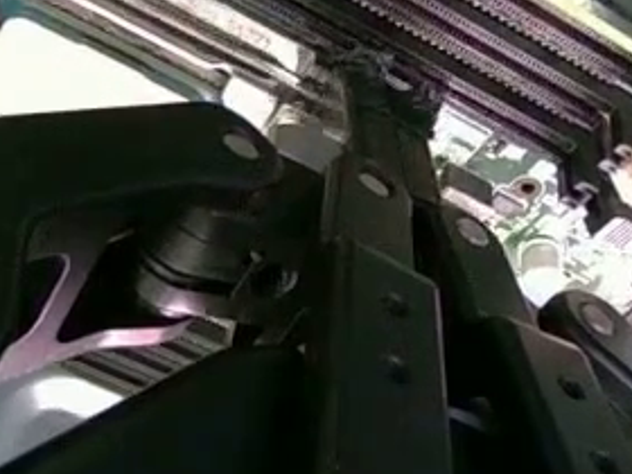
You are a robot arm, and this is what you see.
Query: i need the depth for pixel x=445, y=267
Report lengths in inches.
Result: 4.5 inches
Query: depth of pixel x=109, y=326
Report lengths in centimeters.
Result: 10.5 centimeters
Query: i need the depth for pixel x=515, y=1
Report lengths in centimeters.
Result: 13.7 centimeters
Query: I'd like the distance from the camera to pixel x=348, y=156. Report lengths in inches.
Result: 4.7 inches
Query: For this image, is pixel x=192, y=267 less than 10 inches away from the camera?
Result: yep
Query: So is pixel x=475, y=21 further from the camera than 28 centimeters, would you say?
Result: nope
